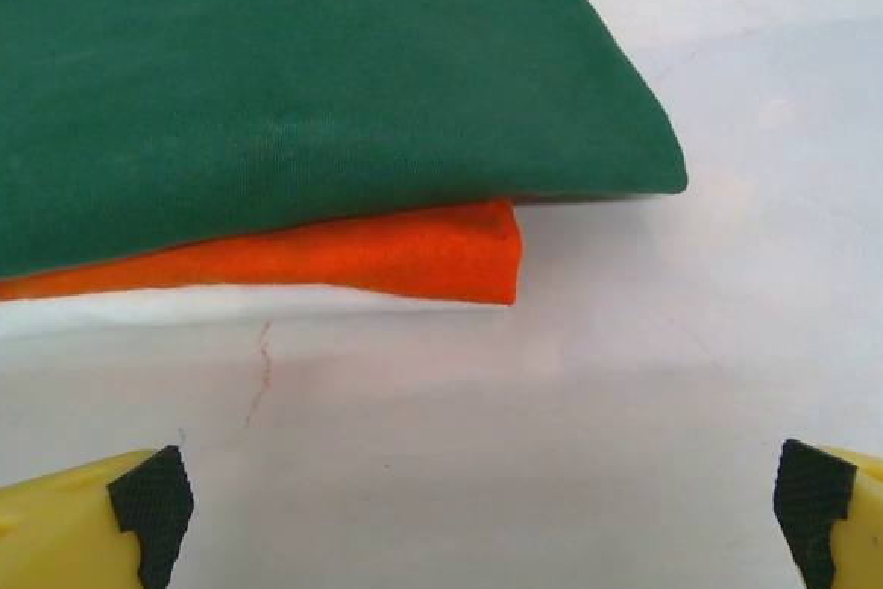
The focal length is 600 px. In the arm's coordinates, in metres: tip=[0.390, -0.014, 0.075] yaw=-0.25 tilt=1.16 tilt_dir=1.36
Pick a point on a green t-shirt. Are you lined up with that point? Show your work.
Green t-shirt: at (285, 61)
Going straight down, the gripper lands at: (501, 573)
Gap right in the image ≈ -0.052 m
Gap up in the image ≈ 0.117 m
Image right, in the arm's axes = (cos(yaw), sin(yaw)) = (cos(-0.25), sin(-0.25)) = (0.969, -0.247)
Image up, in the arm's axes = (-sin(yaw), cos(yaw)) = (0.247, 0.969)
Move = gap right · image right + gap up · image up = -0.052 · (0.969, -0.247) + 0.117 · (0.247, 0.969) = (-0.021, 0.126) m
Goal = tip + move = (0.390, -0.014) + (-0.021, 0.126) = (0.369, 0.112) m
Distance to move = √((-0.021)² + 0.126²) = 0.128 m
Lined up (within 0.02 m)? 0.128 ≥ 0.02, so no
